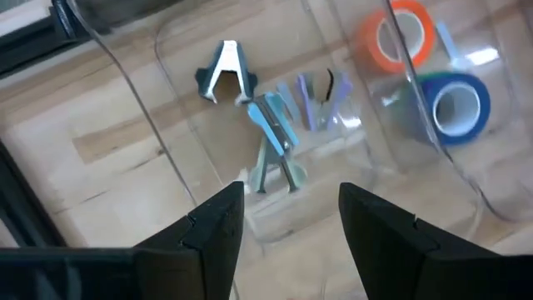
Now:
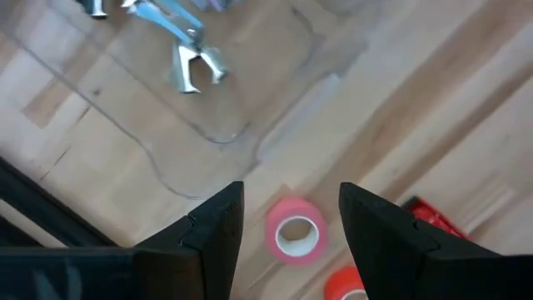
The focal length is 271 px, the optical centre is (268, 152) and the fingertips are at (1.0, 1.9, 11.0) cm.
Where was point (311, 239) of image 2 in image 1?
out of view
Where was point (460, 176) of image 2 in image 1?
out of view
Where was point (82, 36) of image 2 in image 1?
[175, 97]
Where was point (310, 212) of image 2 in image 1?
out of view
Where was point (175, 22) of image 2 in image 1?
[275, 131]
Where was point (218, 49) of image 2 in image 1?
[301, 167]
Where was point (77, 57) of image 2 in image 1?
[161, 113]
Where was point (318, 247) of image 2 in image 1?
out of view
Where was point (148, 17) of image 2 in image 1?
[255, 119]
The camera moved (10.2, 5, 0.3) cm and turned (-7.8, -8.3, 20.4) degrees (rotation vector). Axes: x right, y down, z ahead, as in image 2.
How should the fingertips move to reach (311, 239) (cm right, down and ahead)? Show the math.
In image 1: out of view, so can't triangulate
Depth by eye ≈ 27.1 cm
Right of the camera = (x - centre x) * depth / focal length = (311 - 268) * 27.1 / 271 = 4.3 cm
Down from the camera = (y - centre y) * depth / focal length = (239 - 152) * 27.1 / 271 = 8.7 cm
Offset = (right, down, depth) - fingertips = (4.3, 8.7, 27.1) - (1.0, 1.9, 11.0) = (3.3, 6.8, 16.1) cm
Between the fingers? no
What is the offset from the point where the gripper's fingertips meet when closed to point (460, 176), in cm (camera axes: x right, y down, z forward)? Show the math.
In image 1: out of view, so can't triangulate
Depth by eye ≈ 27.7 cm
Right of the camera ≈ 20.0 cm
Down from the camera ≈ 2.5 cm
Offset = (right, down, depth) - fingertips = (20.0, 2.5, 27.7) - (1.0, 1.9, 11.0) = (19.0, 0.6, 16.7) cm
Between the fingers? no
